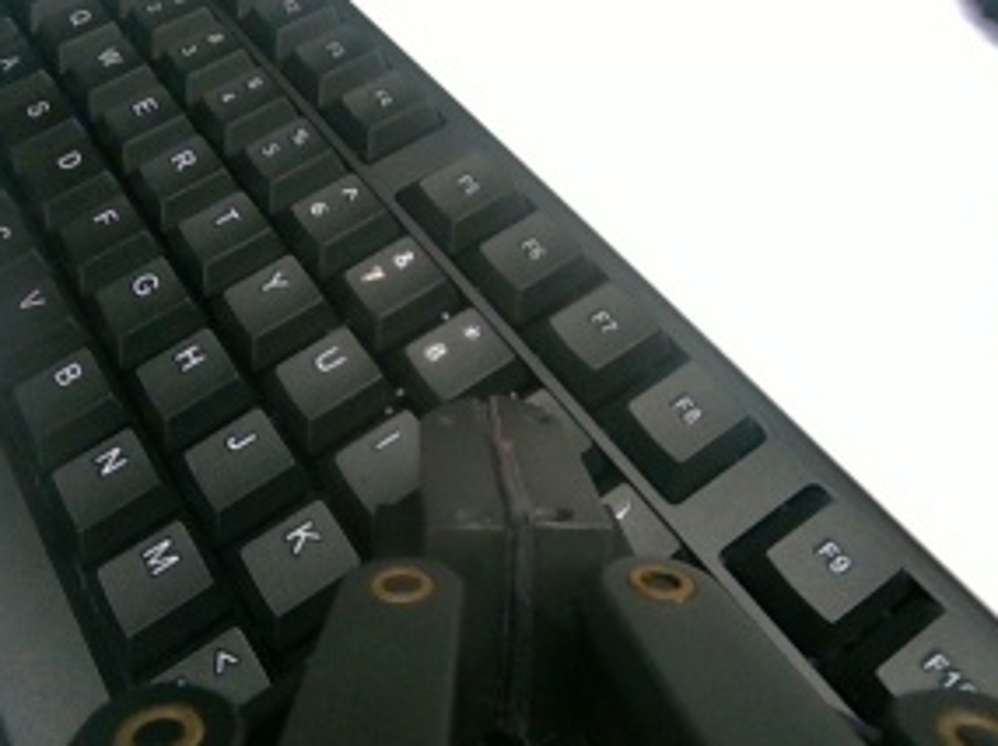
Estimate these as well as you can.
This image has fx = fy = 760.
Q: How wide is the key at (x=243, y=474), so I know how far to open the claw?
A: 16 mm
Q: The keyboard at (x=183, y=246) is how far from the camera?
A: 138 mm
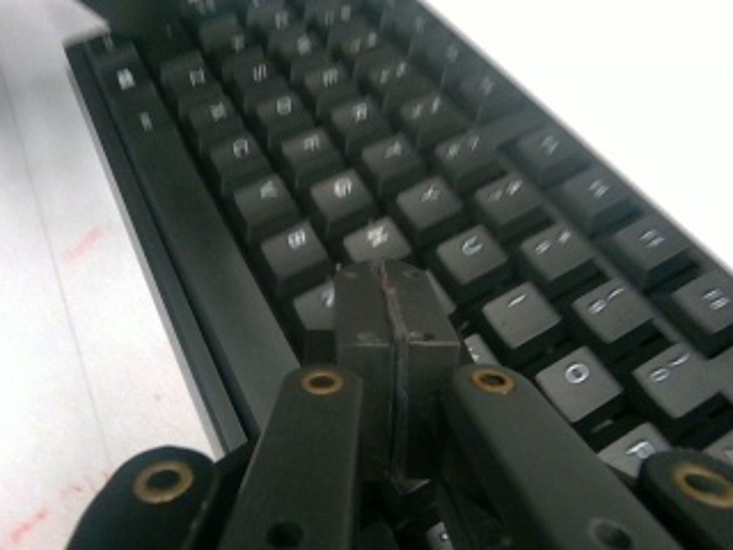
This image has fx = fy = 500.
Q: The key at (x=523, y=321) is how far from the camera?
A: 114 mm
